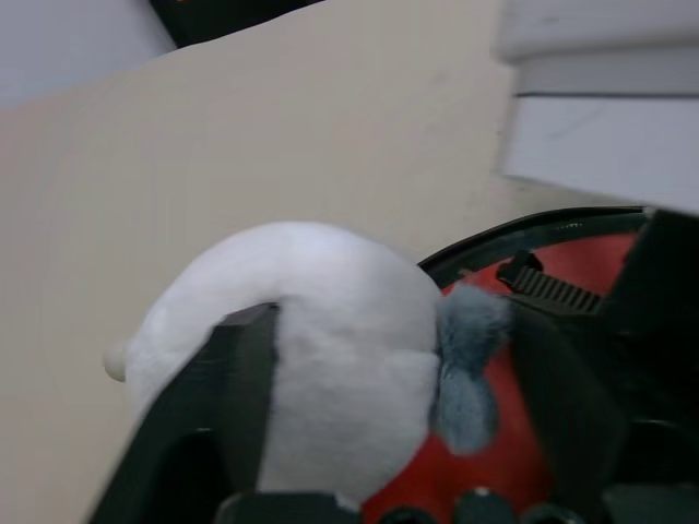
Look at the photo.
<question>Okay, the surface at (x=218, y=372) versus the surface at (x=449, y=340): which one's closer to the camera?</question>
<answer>the surface at (x=218, y=372)</answer>
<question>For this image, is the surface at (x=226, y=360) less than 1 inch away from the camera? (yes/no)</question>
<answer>no</answer>
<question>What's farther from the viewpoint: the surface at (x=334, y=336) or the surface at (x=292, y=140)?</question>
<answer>the surface at (x=292, y=140)</answer>
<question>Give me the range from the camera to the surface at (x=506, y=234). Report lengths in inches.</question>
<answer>~6.9 inches</answer>
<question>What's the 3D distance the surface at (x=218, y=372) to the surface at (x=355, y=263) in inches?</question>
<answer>~1.8 inches</answer>
